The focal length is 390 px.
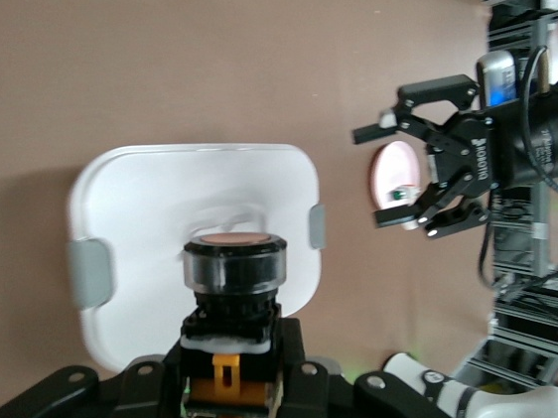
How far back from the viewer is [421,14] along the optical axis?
0.98 metres

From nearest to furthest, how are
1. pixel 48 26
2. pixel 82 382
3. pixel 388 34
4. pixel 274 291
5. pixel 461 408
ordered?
pixel 82 382
pixel 274 291
pixel 48 26
pixel 461 408
pixel 388 34

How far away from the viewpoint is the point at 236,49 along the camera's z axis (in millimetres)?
628

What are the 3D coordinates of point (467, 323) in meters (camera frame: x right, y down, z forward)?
(0.627, 0.381, 1.299)

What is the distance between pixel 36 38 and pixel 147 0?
6.30 inches

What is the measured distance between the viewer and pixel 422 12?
988 millimetres

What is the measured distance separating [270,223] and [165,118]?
22.3cm

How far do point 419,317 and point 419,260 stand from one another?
16.3 cm

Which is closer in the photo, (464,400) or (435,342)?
(464,400)

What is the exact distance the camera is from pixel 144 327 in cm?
39.7

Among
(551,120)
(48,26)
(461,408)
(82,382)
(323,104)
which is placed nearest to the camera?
(82,382)

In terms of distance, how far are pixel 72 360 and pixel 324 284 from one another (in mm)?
485

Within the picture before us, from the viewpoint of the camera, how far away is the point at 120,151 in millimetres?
373

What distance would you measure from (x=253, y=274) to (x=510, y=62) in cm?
36.2

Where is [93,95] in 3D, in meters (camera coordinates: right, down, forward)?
(-0.241, -0.147, 0.490)

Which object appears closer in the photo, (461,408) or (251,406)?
(251,406)

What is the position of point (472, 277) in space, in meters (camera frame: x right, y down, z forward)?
(0.644, 0.229, 1.299)

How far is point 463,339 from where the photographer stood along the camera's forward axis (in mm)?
1289

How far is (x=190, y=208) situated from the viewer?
0.43 m

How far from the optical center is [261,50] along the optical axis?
66.2cm

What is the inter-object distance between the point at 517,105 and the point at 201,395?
0.35 metres

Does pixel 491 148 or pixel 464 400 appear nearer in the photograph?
pixel 491 148

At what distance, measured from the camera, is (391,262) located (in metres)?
0.97
